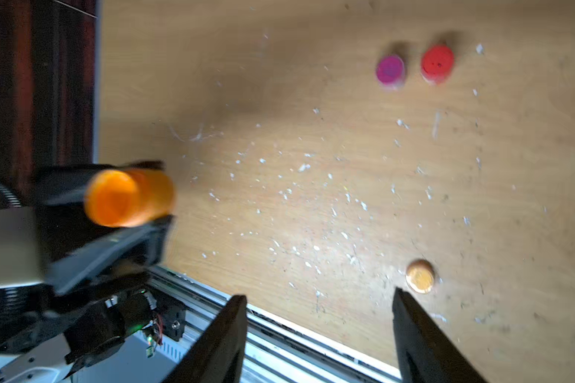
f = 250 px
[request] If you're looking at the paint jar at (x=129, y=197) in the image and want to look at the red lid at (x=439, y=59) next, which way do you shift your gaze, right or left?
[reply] Right.
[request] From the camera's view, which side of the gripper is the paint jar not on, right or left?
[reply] Right.
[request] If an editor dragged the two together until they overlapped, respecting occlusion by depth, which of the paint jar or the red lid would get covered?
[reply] The red lid.
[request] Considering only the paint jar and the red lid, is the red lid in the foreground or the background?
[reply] The background.
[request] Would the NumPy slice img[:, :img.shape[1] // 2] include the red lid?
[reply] No.
